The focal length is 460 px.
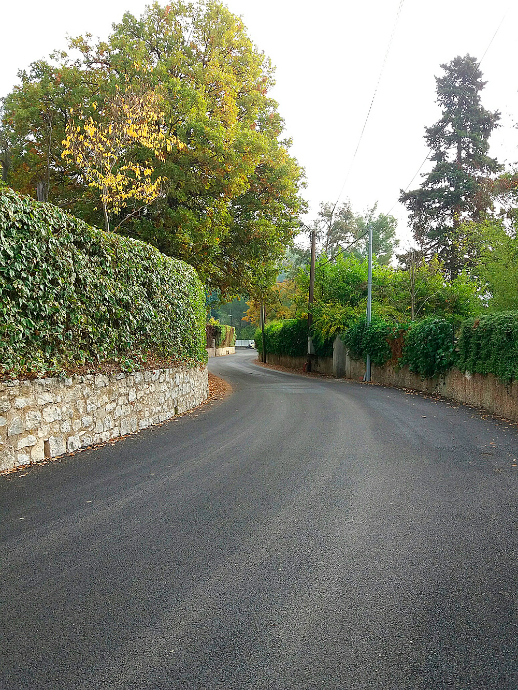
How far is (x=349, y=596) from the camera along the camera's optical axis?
2727 mm

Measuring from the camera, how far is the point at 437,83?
30.2 m

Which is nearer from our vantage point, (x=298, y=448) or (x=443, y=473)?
(x=443, y=473)

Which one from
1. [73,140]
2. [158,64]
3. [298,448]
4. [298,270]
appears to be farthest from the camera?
[298,270]

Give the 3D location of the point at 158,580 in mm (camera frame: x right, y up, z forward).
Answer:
(-639, -1491, 2916)

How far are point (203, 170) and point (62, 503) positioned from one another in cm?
1212

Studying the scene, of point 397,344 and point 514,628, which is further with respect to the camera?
point 397,344

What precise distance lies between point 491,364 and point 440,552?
847 centimetres

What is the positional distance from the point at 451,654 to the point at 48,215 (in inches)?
245

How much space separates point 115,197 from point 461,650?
32.3ft

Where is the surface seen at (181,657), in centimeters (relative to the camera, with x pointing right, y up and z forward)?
(-37, -148, 217)

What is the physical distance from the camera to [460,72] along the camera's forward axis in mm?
29781

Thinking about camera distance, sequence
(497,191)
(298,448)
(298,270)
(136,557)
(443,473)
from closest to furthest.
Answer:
(136,557) < (443,473) < (298,448) < (497,191) < (298,270)

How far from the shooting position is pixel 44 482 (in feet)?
16.0

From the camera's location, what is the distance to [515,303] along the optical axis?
13211 mm

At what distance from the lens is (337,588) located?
2824 mm

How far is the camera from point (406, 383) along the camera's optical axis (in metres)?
16.8

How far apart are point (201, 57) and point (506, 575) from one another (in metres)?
16.6

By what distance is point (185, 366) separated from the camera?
1060 cm

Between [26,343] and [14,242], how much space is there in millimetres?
1208

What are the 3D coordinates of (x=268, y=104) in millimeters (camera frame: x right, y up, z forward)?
(362, 9602, 18375)

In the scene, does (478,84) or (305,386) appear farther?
(478,84)

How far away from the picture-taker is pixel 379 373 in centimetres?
1939
